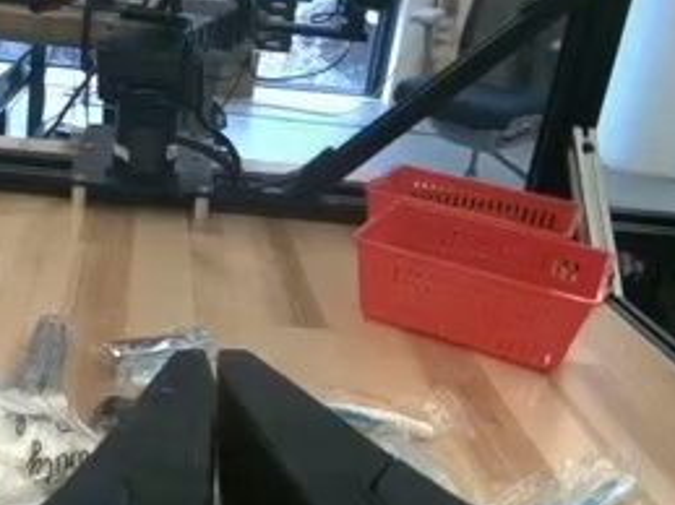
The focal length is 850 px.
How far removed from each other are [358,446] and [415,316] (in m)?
0.503

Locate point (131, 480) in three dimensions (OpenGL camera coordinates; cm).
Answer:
(-1.7, -1.9, -6.7)

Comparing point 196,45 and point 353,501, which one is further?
point 196,45

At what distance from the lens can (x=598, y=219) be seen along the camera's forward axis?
740mm

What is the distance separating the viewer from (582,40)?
75.9 cm

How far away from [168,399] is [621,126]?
14.976 feet

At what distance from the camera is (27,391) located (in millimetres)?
393

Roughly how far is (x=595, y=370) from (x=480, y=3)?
10.619 feet

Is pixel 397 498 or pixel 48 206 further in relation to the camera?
pixel 48 206

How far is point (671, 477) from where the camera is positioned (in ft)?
1.575

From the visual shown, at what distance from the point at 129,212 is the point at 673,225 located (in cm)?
50.5

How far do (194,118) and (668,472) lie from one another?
45.6cm

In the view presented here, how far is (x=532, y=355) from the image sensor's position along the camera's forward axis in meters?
0.562

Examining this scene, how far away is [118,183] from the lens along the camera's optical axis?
0.714 m

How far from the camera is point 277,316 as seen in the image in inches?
22.46

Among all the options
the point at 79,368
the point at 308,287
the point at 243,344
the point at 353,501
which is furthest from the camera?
the point at 308,287

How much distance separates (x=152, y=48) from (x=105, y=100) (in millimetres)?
71

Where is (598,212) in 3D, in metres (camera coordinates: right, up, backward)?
(0.204, 0.033, -0.746)

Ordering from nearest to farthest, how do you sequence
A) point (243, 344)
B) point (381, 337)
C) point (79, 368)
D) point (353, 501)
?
point (353, 501), point (79, 368), point (243, 344), point (381, 337)

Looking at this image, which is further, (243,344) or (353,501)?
(243,344)

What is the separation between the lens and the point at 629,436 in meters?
0.513

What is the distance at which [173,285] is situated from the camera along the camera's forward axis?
0.589 metres

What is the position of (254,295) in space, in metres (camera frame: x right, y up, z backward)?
(-0.060, -0.030, -0.595)
